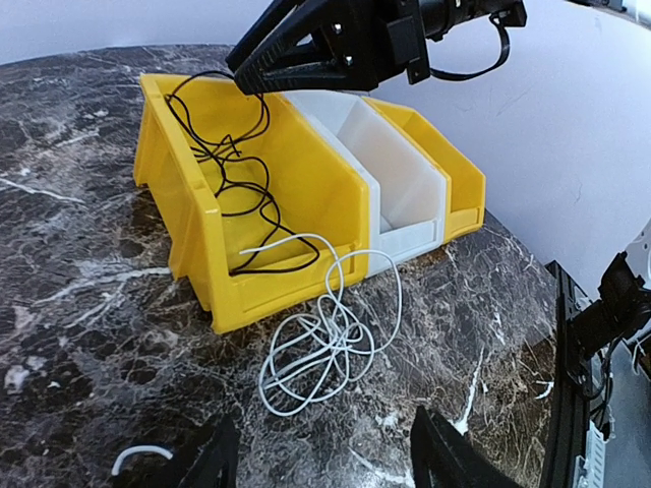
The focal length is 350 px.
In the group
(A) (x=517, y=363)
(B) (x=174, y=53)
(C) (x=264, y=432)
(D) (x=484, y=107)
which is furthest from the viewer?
(D) (x=484, y=107)

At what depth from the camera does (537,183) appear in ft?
1.771

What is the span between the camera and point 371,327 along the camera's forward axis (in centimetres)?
25.7

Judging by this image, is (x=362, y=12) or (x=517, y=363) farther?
(x=517, y=363)

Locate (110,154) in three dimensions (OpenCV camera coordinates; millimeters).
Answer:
(-173, -77, 250)

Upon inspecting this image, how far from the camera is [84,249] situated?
18.9cm

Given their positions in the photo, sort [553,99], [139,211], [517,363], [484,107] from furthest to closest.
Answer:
[484,107] → [553,99] → [517,363] → [139,211]

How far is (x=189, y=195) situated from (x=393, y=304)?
0.191 metres

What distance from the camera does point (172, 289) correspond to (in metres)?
0.204

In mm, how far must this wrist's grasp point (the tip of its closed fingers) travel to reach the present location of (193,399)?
104

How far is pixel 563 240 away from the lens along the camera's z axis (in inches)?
21.62

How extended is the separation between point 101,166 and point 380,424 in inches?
11.08

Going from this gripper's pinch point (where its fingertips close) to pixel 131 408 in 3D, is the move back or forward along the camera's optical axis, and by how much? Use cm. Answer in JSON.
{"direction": "forward", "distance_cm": 5.4}

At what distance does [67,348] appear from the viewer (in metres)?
0.148

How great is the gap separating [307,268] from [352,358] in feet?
0.244

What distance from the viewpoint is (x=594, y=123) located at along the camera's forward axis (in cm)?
43.8

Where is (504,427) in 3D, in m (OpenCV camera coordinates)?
(0.162, 0.157, 0.243)

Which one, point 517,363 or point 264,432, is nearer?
point 264,432

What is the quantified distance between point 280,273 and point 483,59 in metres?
0.564

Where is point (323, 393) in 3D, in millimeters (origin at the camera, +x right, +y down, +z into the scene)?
(4, 92, 203)

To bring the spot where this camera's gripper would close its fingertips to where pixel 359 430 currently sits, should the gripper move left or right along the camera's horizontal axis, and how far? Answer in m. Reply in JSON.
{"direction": "right", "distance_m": 0.024}

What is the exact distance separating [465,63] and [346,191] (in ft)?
1.577

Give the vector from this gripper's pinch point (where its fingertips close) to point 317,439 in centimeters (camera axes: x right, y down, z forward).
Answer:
(-0.2, 5.8, 8.8)

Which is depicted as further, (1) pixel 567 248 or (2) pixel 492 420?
(1) pixel 567 248

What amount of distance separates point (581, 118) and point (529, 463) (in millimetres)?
535

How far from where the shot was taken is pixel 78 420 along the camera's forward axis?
0.421 ft

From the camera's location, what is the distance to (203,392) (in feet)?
0.561
